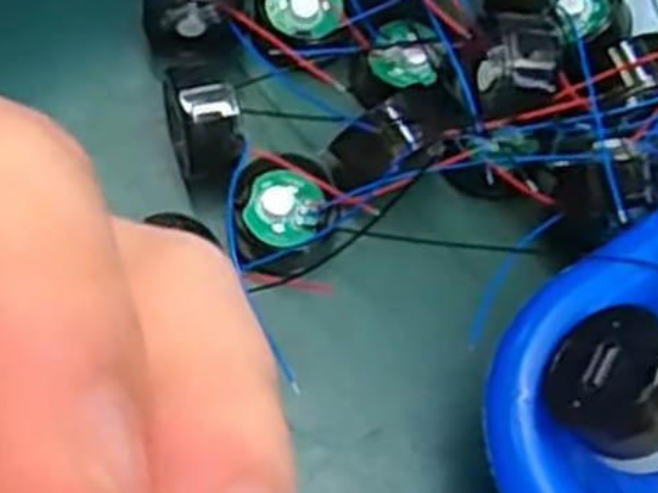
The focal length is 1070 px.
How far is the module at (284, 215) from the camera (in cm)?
20.3
